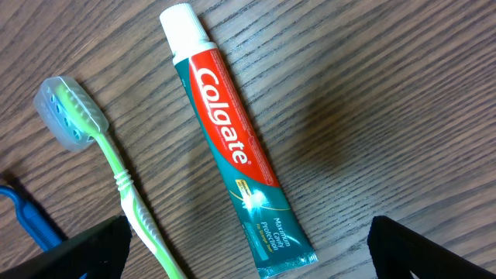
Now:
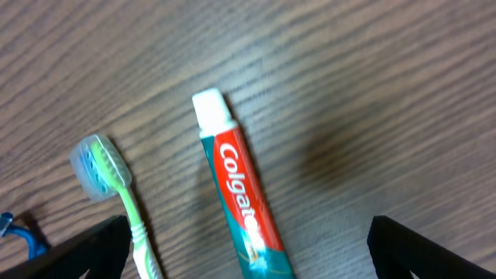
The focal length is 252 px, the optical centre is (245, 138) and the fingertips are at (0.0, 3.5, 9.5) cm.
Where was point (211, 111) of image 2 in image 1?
[183, 30]
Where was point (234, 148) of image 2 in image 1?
[213, 72]
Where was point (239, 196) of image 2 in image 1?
[224, 128]
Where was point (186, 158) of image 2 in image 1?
[165, 96]
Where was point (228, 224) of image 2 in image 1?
[216, 161]
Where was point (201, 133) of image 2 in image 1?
[175, 59]
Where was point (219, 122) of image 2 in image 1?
[193, 41]
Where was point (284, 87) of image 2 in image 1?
out of view
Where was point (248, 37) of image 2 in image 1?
out of view
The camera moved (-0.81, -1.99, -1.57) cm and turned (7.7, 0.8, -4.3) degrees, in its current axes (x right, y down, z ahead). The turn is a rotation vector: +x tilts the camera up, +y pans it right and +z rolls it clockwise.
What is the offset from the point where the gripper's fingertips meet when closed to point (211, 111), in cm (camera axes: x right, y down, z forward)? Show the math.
Same point in image 1: (183, 30)
Lens distortion: small
Corrected for the turn = (183, 30) rotated by (-7.7, -0.8, 4.3) degrees = (189, 64)
Disparity in y = 64 − 111 = -47 px
Pixels from centre = 64 − 138 = -74 px
Depth = (focal length × move down − pixels from centre × move ahead) ÷ disparity = (252 × (-1.99) − (-74) × (-1.57)) ÷ (-47) = (-501.48 − 116.18) ÷ (-47) = -617.66 ÷ (-47) = 13.1 cm
Right of the camera = (x − centre x) × depth ÷ focal length = (211 − 245) × 13.1 ÷ 252 = -1.8 cm
Down from the camera = (y − centre y) × depth ÷ focal length = (111 − 138) × 13.1 ÷ 252 = -1.4 cm
Offset = (right, down, depth) − fingertips = (-1.8, -1.4, 13.1) − (0.0, 3.5, 9.5) = (-1.8, -4.9, 3.6) cm
Between the fingers? no
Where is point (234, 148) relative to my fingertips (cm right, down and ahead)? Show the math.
Same point in image 1: (213, 72)
Lens distortion: small
Corrected for the turn = (213, 72) rotated by (-7.7, -0.8, 4.3) degrees = (214, 105)
Disparity in y = 105 − 148 = -43 px
Pixels from centre = 105 − 138 = -33 px
Depth = (focal length × move down − pixels from centre × move ahead) ÷ disparity = (252 × (-1.99) − (-33) × (-1.57)) ÷ (-43) = (-501.48 − 51.81) ÷ (-43) = -553.29 ÷ (-43) = 12.9 cm
Right of the camera = (x − centre x) × depth ÷ focal length = (234 − 245) × 12.9 ÷ 252 = -0.6 cm
Down from the camera = (y − centre y) × depth ÷ focal length = (148 − 138) × 12.9 ÷ 252 = 0.5 cm
Offset = (right, down, depth) − fingertips = (-0.6, 0.5, 12.9) − (0.0, 3.5, 9.5) = (-0.6, -3.0, 3.4) cm
Between the fingers? no
